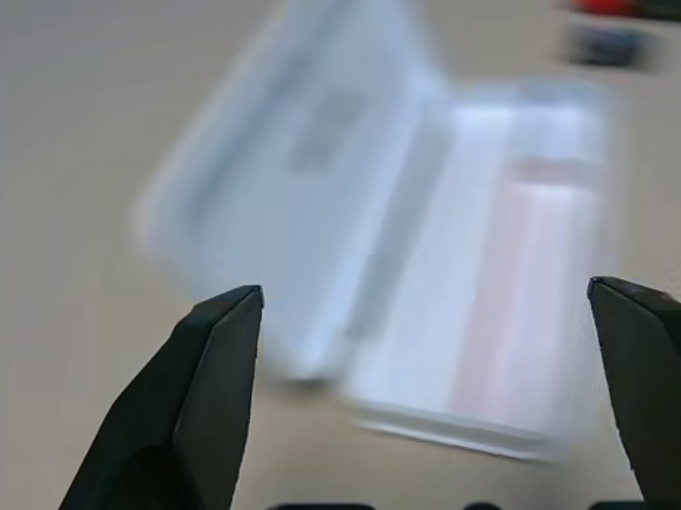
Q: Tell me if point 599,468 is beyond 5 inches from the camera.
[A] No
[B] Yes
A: B
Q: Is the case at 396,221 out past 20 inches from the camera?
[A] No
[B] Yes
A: A
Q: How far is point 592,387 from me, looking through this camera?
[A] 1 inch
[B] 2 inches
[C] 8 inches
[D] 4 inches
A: C
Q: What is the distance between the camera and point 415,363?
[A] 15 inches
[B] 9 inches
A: B
